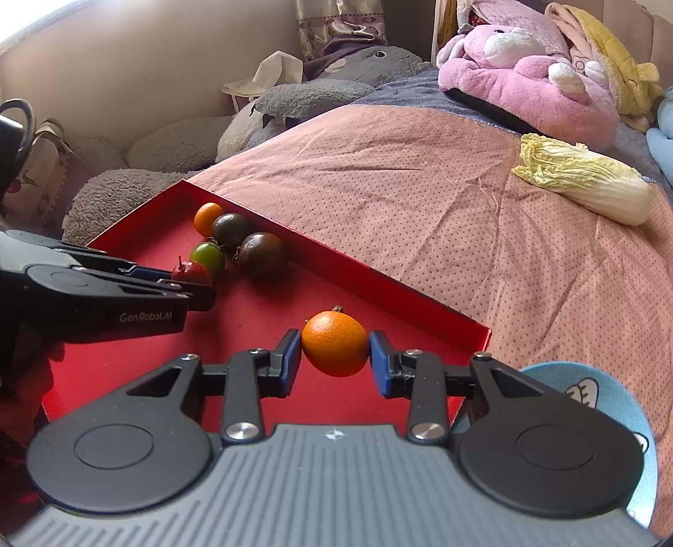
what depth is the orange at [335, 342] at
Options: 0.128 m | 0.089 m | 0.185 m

0.128 m

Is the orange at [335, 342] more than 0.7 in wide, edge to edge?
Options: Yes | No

Yes

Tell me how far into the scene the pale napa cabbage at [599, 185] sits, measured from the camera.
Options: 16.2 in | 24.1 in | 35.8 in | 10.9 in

10.9 in

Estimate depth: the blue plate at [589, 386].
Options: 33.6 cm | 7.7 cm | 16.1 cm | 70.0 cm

16.1 cm

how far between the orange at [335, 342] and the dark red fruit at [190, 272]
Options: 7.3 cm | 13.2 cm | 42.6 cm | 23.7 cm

13.2 cm

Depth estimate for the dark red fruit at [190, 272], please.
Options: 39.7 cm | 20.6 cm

20.6 cm

